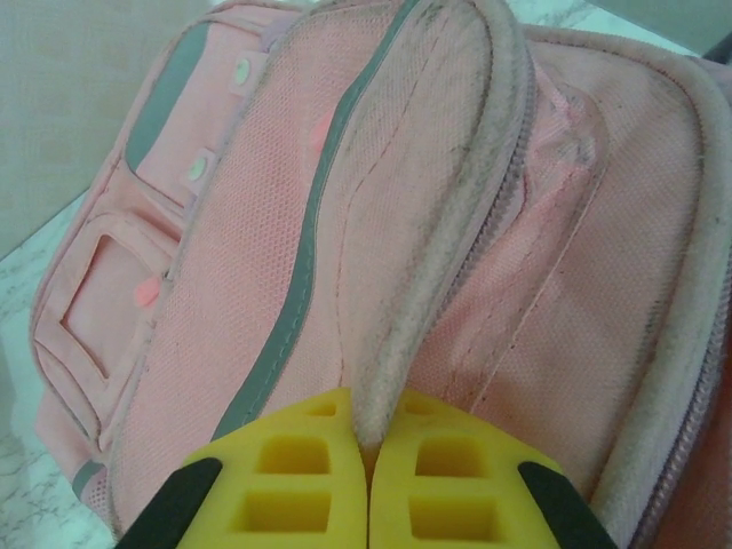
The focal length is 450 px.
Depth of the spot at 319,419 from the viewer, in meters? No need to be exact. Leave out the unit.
0.08
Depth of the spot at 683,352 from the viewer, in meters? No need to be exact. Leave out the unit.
0.09
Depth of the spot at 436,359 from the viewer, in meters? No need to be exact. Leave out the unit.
0.11
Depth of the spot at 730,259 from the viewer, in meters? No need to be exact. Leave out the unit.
0.09
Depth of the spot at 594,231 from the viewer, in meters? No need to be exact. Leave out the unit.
0.11
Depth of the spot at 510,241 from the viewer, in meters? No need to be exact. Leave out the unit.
0.11
